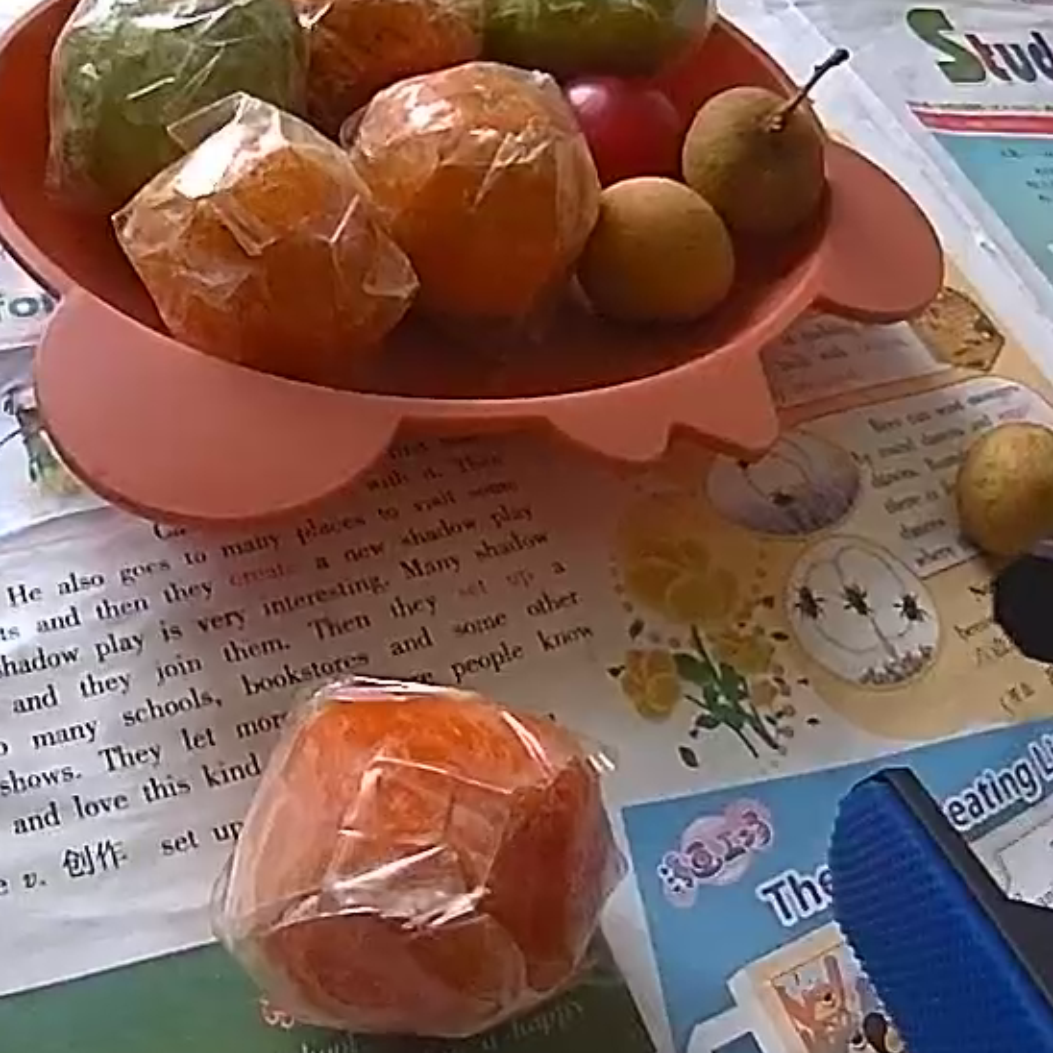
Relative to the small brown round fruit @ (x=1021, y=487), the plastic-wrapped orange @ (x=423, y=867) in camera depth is closer.
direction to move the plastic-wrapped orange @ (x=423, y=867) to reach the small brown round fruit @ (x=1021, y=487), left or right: right
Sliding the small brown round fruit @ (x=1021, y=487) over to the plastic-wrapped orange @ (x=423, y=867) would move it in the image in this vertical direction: down.
